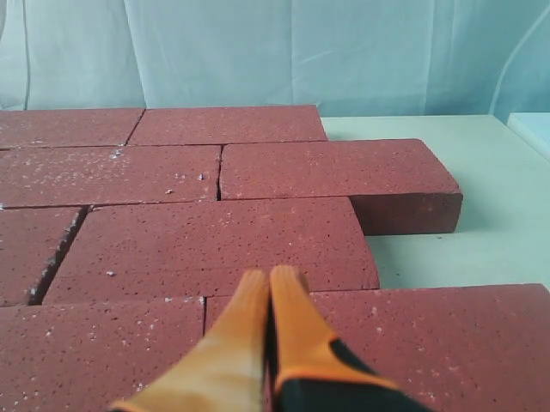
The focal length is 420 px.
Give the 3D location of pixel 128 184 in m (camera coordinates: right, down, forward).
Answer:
(-0.142, -0.003, 0.415)

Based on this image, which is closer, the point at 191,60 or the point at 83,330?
the point at 83,330

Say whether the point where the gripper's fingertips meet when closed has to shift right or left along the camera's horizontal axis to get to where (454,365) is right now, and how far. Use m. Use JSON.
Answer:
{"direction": "right", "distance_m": 0.106}

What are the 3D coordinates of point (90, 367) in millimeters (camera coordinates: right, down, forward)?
(-106, 104, 246)

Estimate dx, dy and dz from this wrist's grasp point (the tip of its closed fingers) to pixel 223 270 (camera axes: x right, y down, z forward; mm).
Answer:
(-37, 29, 193)

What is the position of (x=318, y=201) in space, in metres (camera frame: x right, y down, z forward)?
(0.041, 0.012, 0.390)

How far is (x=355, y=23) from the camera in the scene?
1.996ft

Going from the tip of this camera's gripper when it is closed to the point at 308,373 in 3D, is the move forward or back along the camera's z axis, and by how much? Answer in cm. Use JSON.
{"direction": "back", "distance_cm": 5.1}

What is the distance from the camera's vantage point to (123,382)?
239mm

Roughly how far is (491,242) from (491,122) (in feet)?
1.002

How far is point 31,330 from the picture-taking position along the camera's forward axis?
0.268 meters

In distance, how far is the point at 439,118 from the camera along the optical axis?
0.666 meters

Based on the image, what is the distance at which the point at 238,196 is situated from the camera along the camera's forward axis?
0.399 metres

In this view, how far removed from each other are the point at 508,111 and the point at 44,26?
2.339 ft

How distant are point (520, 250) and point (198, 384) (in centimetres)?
42.6

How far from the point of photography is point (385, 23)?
60.8 centimetres

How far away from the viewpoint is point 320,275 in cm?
30.9

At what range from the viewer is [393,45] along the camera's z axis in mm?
624

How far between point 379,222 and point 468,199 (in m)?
0.134

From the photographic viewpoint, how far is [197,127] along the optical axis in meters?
0.529

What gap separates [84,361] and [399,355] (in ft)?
0.607

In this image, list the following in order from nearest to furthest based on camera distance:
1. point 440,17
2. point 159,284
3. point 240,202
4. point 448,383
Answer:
point 448,383 → point 159,284 → point 240,202 → point 440,17

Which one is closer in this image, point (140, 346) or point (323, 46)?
point (140, 346)

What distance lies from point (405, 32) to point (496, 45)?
0.448 feet

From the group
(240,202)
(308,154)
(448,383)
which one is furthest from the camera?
(308,154)

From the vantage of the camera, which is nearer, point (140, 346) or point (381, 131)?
point (140, 346)

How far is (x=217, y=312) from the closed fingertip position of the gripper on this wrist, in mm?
171
